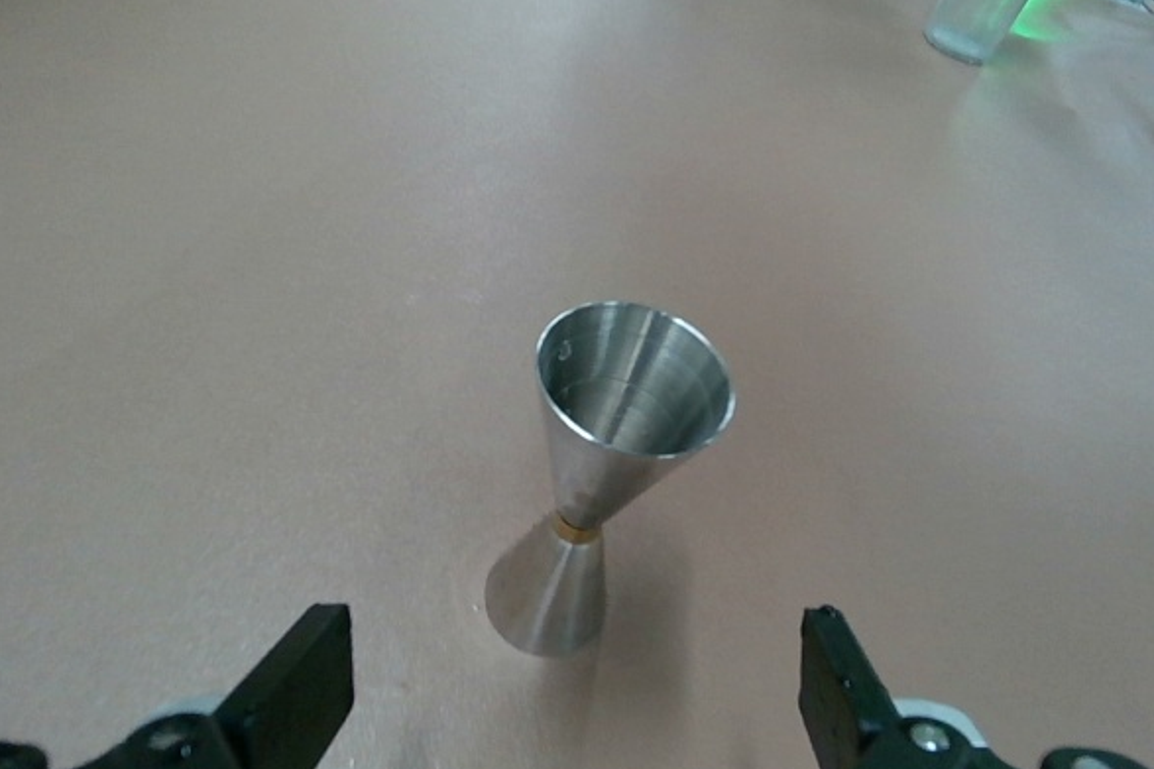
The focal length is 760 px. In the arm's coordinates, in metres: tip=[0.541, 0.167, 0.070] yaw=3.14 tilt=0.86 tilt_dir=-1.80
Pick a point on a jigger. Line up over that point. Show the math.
Jigger: pixel (635, 390)
Where the gripper would land: (526, 730)
Gap right in the image ≈ 0.011 m
Gap up in the image ≈ 0.059 m
Image right, in the arm's axes = (cos(yaw), sin(yaw)) = (cos(3.14), sin(3.14)) = (-1.000, 0.002)
Image up, in the arm's axes = (-sin(yaw), cos(yaw)) = (-0.002, -1.000)
Move = gap right · image right + gap up · image up = 0.011 · (-1.000, 0.002) + 0.059 · (-0.002, -1.000) = (-0.011, -0.059) m
New position = tip + move = (0.541, 0.167) + (-0.011, -0.059) = (0.530, 0.108) m
Distance to move = √((-0.011)² + (-0.059)²) = 0.060 m
Already lined up (within 0.02 m)? 0.060 ≥ 0.02, so no
